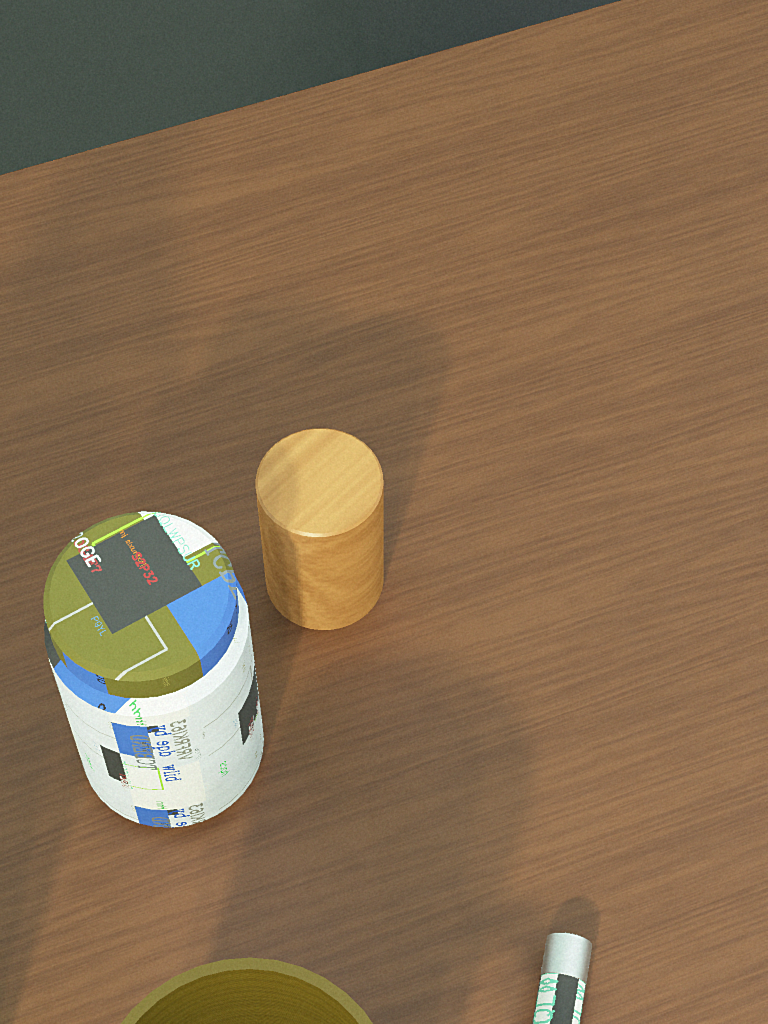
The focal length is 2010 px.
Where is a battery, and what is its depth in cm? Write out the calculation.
Pixel: (562, 979)
Opposite edges: (540, 976), (585, 984)
Apparent size = √((585 - 540)² + (984 - 976)²) = 46 px
True size ≈ 1.4 cm
Distance = focal length × true size / apparent size = 2010 × 1.4 / 46 = 61.2 cm
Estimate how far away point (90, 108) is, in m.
1.714
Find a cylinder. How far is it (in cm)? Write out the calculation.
Pixel: (321, 527)
Opposite edges: (260, 530), (383, 527)
Apparent size = √((383 - 260)² + (530 - 527)²) = 123 px
True size ≈ 4.0 cm
Distance = focal length × true size / apparent size = 2010 × 4.0 / 123 = 65.4 cm
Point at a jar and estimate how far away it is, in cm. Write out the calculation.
Pixel: (155, 667)
Opposite edges: (56, 682), (253, 656)
Apparent size = √((253 - 56)² + (682 - 656)²) = 199 px
True size ≈ 5.9 cm
Distance = focal length × true size / apparent size = 2010 × 5.9 / 199 = 59.6 cm
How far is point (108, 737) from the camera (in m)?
0.594
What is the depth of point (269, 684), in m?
0.682
